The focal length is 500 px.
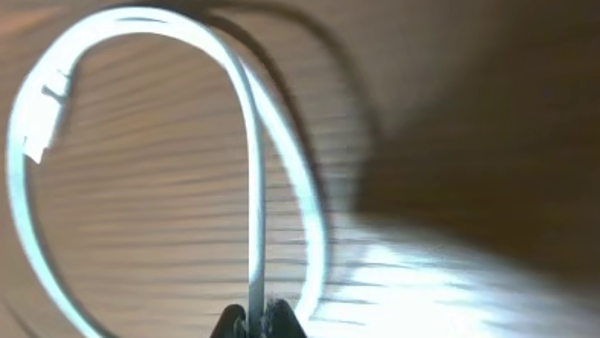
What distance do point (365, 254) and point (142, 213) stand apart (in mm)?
69

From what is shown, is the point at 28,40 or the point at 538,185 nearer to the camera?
the point at 538,185

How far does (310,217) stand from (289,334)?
0.049 m

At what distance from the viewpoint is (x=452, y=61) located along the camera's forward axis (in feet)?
0.354

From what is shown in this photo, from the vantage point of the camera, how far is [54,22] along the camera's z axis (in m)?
0.150

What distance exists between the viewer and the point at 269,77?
124mm

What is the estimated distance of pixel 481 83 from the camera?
0.106 meters

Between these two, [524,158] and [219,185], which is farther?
[219,185]

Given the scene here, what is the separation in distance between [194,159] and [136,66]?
33mm

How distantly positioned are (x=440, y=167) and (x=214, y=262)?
6.7cm

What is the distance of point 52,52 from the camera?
15.2cm

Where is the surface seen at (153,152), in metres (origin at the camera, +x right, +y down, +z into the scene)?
(-0.043, -0.005, 0.143)

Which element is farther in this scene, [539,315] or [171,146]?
[171,146]

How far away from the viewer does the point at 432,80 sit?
0.361 feet

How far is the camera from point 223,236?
138mm

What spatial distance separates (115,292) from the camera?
0.520 ft

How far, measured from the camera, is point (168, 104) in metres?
0.138

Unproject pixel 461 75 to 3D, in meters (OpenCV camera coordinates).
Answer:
(0.033, -0.019, 0.108)

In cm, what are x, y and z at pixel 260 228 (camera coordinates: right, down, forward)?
(-1.1, 1.5, 12.8)

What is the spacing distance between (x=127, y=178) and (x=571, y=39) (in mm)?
118

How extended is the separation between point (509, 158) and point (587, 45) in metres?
0.025
